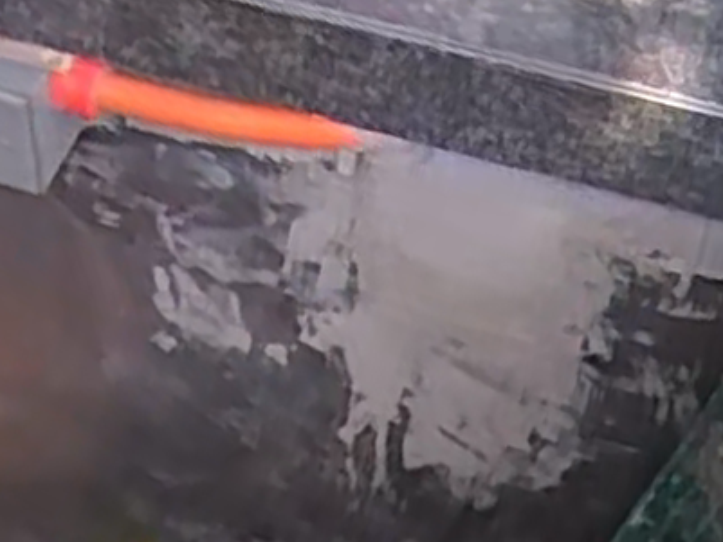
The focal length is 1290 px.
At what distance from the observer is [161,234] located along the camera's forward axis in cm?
79.2

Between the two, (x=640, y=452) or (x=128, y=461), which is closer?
(x=640, y=452)

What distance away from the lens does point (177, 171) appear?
0.752 m

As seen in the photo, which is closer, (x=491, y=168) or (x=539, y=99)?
(x=539, y=99)

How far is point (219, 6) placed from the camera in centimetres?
61.2

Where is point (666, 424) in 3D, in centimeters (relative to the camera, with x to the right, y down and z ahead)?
(18.7, 9.4, 79.4)

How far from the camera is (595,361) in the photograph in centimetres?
76.8

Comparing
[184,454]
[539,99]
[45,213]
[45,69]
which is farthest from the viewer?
[184,454]

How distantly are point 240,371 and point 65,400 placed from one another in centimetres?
18.0

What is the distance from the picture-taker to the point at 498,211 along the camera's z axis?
69.5 cm

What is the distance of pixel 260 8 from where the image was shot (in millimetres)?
605

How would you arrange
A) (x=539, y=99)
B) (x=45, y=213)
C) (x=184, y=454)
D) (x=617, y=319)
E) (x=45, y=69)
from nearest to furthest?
(x=539, y=99), (x=45, y=69), (x=617, y=319), (x=45, y=213), (x=184, y=454)

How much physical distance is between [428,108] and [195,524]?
0.542 m

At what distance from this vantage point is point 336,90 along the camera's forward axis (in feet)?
2.084

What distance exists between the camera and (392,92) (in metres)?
0.621

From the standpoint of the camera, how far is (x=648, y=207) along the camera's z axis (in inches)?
26.21

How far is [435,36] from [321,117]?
8.6 cm

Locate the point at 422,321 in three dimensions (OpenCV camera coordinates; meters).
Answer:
(0.037, 0.030, 0.779)

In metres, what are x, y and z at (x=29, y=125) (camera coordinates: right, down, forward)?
(-0.170, -0.075, 0.666)

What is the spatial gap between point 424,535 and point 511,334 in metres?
0.257

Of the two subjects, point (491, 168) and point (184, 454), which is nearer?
point (491, 168)

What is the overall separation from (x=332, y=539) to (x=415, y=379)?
22.5cm

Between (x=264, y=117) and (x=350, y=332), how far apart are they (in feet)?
0.635
